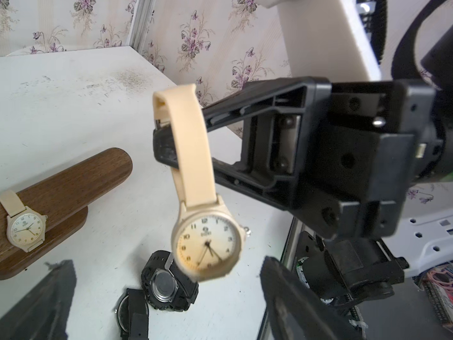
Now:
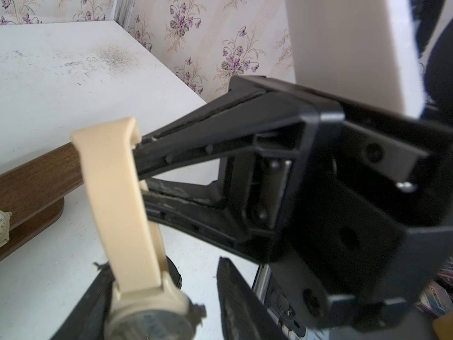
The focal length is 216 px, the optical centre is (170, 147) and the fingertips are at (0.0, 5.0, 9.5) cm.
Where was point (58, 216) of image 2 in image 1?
[82, 224]
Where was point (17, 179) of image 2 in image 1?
[51, 187]
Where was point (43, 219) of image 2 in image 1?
[70, 225]
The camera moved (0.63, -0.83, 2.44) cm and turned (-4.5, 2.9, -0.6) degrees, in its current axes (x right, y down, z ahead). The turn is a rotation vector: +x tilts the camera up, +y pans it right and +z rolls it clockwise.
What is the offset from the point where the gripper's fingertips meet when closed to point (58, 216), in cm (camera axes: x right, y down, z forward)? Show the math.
Match in image 1: (82, 224)
Lens distortion: small
Corrected for the turn = (82, 224) rotated by (4.5, -2.9, 0.6) degrees = (71, 206)
Disparity in x = 71 - 58 = 13 px
Pixels from centre = 71 - 170 = -99 px
Depth = (focal length * move right - pixels from centre * move ahead) / disparity = (216 * 0.63 - (-99) * 2.44) / 13 = (136.08 - (-241.56)) / 13 = 377.64 / 13 = 29.0 cm
Right of the camera: about -14.9 cm
Down from the camera: about 8.8 cm
Offset = (right, down, depth) - fingertips = (-14.9, 8.8, 29.0) - (0.0, 5.0, 9.5) = (-14.9, 3.8, 19.5) cm
Between the fingers? no
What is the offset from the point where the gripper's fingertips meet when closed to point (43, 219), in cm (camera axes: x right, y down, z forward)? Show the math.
Match in image 1: (70, 225)
Lens distortion: small
Corrected for the turn = (70, 225) rotated by (4.5, -2.9, 0.6) degrees = (58, 207)
Disparity in x = 58 - 43 = 15 px
Pixels from centre = 58 - 170 = -112 px
Depth = (focal length * move right - pixels from centre * move ahead) / disparity = (216 * 0.63 - (-112) * 2.44) / 15 = (136.08 - (-273.28)) / 15 = 409.36 / 15 = 27.3 cm
Right of the camera: about -16.0 cm
Down from the camera: about 8.5 cm
Offset = (right, down, depth) - fingertips = (-16.0, 8.5, 27.3) - (0.0, 5.0, 9.5) = (-16.0, 3.5, 17.8) cm
Between the fingers? no
